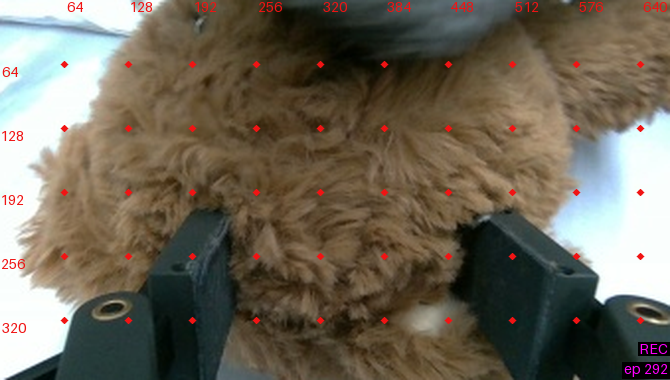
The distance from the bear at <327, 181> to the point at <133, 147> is 43 millimetres.
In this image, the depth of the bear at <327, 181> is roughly 86 millimetres.
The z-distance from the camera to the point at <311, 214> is 85 millimetres.
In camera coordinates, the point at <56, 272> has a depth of 96 millimetres.
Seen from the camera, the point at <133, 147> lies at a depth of 91 millimetres.
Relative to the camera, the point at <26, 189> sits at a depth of 209 millimetres.
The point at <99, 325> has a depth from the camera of 60 millimetres.
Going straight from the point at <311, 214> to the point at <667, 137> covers 209 millimetres.
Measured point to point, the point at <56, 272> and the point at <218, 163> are 49 millimetres apart.
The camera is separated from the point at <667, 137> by 213 millimetres.
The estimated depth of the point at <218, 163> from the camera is 86 millimetres.
